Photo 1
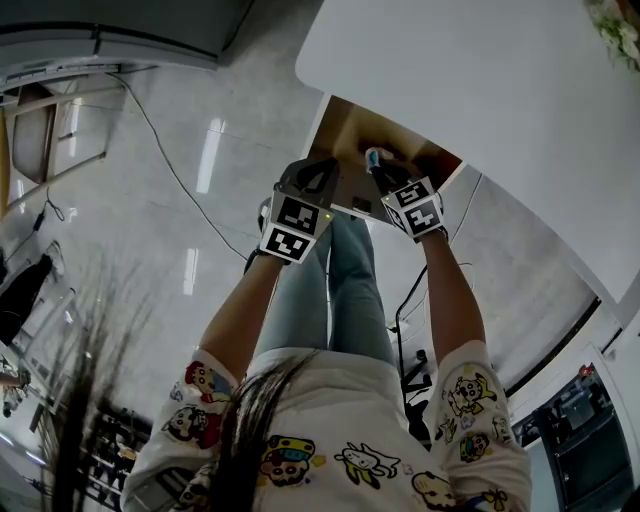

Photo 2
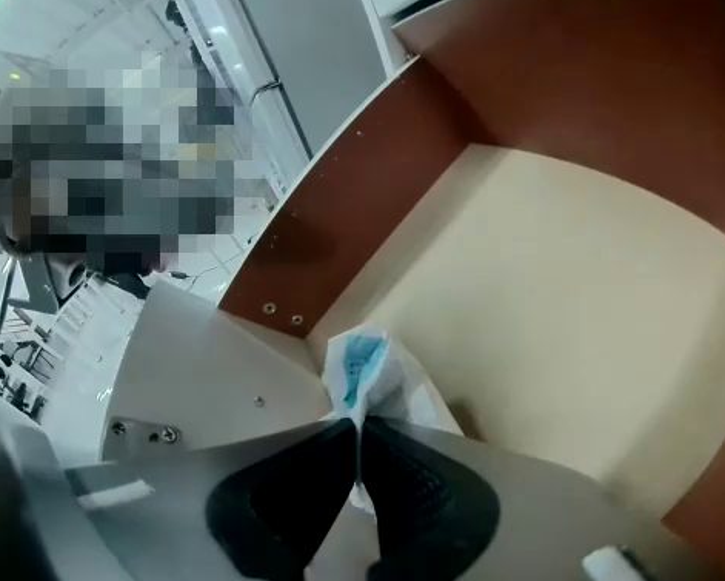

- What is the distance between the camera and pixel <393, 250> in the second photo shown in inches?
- 8.2in.
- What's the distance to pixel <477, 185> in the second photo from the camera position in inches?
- 6.8in.
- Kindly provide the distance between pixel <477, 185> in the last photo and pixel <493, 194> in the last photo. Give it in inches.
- 0.7in.
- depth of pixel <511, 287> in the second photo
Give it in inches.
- 5.3in.
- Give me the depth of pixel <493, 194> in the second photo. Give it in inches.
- 6.4in.
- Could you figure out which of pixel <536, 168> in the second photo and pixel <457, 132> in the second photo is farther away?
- Pixel <457, 132> in the second photo.
